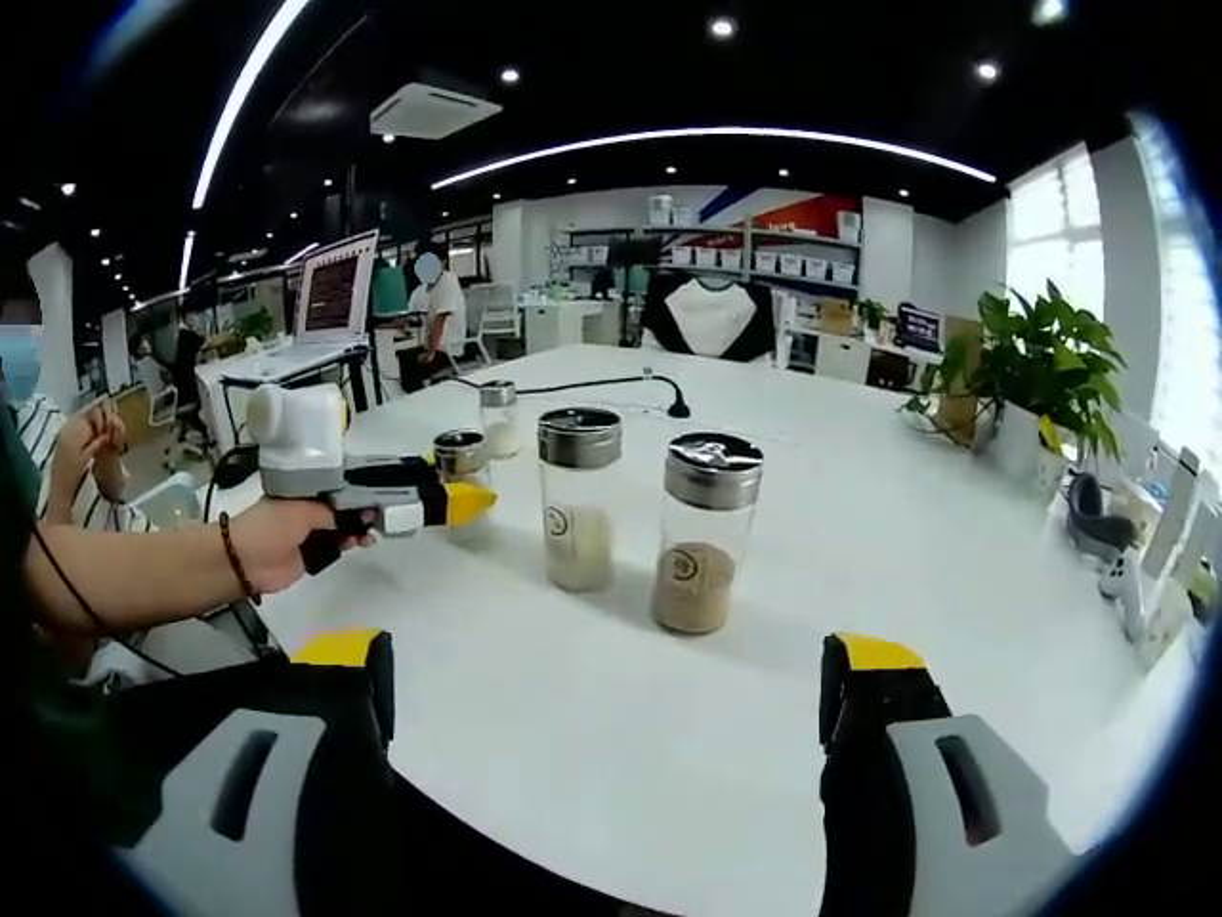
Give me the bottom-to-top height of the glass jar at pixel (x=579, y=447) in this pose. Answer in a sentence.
As it sits, the glass jar at pixel (x=579, y=447) is 4.8 in tall.
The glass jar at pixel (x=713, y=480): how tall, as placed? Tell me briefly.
The glass jar at pixel (x=713, y=480) stands 4.8 in high.
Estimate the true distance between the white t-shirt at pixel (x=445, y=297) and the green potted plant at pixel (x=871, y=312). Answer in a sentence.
The distance of the white t-shirt at pixel (x=445, y=297) from the green potted plant at pixel (x=871, y=312) is about 119.5 in.
